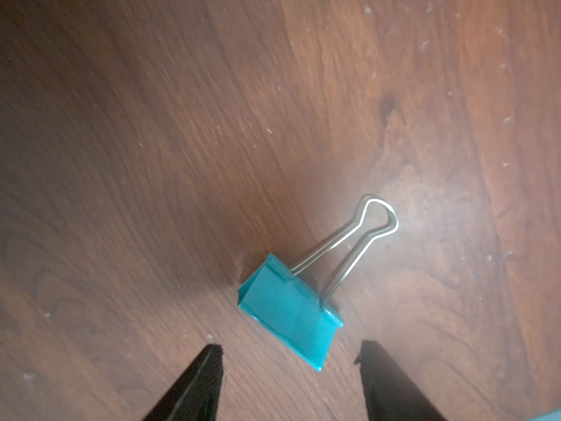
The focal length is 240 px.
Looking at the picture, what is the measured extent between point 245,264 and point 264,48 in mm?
93

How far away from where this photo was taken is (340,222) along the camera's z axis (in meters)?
0.116

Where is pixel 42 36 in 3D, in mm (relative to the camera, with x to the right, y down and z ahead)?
(-96, -66, 103)

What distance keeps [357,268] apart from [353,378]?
0.070 metres

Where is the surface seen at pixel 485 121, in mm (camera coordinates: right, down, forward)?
(92, -37, 101)

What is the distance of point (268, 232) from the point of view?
0.390ft

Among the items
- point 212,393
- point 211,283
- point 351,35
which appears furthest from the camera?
point 211,283

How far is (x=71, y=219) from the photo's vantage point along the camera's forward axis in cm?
12.3

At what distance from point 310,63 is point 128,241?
0.118m

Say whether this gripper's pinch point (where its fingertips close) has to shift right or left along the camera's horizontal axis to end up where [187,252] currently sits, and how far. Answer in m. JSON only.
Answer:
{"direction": "left", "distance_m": 0.053}

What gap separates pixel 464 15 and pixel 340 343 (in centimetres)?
15.7

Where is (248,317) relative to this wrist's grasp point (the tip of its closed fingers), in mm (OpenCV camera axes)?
(-23, 4, 38)

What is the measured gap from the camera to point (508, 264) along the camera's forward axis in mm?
117

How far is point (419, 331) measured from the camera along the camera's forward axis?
130 millimetres

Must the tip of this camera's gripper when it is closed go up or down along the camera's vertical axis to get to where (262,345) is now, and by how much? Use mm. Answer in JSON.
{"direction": "down", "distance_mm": 21}

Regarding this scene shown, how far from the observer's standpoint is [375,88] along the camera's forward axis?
0.329 ft

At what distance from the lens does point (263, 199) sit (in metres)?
0.115

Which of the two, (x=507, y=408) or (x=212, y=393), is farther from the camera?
(x=507, y=408)

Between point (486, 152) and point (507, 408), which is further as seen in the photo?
point (507, 408)

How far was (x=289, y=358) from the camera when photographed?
5.43 inches

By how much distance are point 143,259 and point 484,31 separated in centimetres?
18.3

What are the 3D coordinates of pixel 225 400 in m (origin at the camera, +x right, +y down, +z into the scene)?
(-0.034, 0.112, 0.149)

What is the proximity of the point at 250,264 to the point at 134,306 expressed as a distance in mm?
70

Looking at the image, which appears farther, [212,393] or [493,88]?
[493,88]

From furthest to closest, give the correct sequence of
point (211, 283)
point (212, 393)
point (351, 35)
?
1. point (211, 283)
2. point (351, 35)
3. point (212, 393)

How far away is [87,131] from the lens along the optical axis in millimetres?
112

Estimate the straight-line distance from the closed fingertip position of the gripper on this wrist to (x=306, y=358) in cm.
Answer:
1.9
